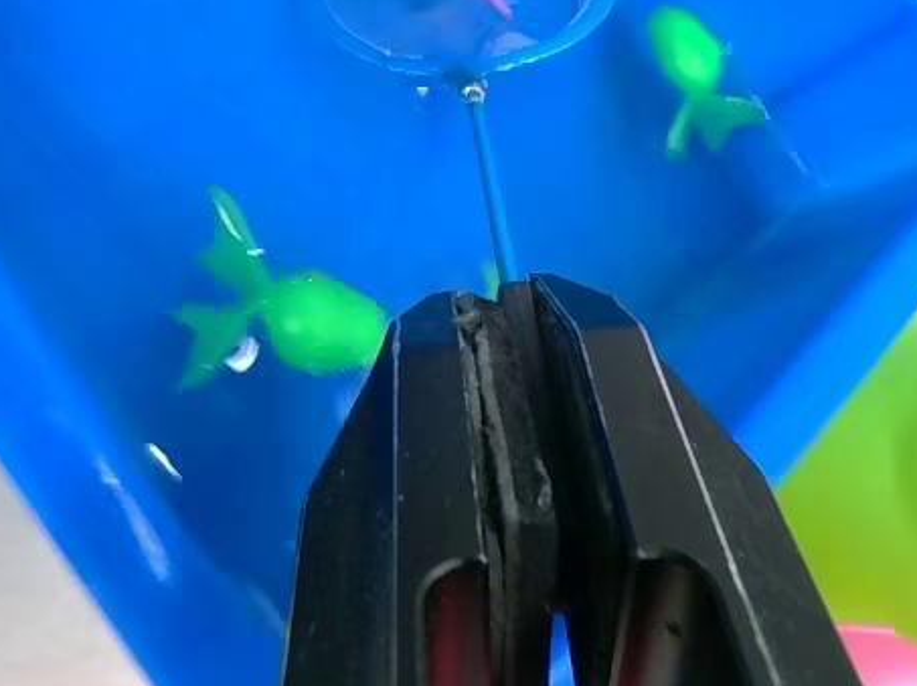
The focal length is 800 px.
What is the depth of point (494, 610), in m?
0.062
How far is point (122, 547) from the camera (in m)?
0.096
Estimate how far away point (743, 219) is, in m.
0.210
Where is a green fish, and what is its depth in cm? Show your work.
Pixel: (691, 53)
Edges: (698, 21), (720, 149)
Apparent size = sqrt((720 - 698)^2 + (149 - 21)^2) = 130 px
Physical size: about 3.4 cm
Depth = focal length * physical size / apparent size = 800 * 3.4 / 130 = 20.9 cm
